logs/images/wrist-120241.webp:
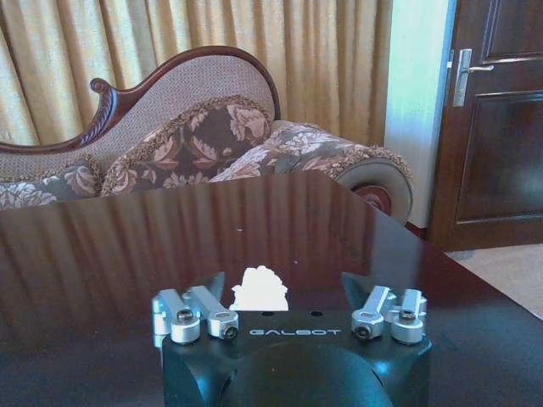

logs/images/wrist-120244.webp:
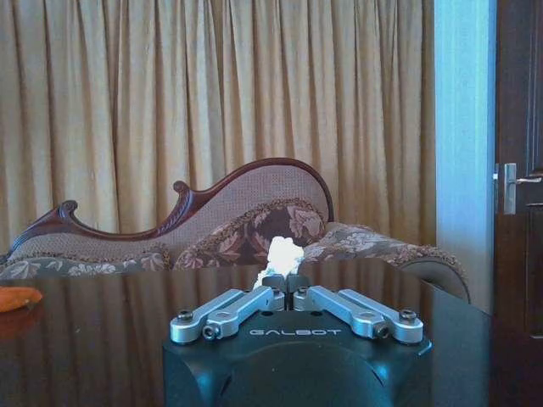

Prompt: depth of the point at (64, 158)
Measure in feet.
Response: 7.0ft.

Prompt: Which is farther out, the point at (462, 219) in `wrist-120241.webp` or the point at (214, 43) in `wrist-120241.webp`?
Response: The point at (214, 43) in `wrist-120241.webp`.

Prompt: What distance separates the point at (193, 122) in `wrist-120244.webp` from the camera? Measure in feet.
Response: 7.3ft.

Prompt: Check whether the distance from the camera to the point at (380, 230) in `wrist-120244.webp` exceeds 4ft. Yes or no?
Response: Yes.

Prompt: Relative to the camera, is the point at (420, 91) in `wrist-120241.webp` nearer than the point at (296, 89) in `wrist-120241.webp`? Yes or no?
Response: Yes.

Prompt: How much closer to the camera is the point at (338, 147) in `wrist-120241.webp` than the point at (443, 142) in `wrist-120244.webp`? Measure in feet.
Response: 3.1ft.

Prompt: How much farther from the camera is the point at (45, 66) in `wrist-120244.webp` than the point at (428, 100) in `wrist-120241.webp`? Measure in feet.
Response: 1.5ft.

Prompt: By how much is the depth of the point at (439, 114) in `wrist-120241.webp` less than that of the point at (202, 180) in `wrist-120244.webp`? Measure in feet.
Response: 2.2ft.

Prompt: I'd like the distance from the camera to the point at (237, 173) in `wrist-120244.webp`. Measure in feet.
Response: 5.8ft.

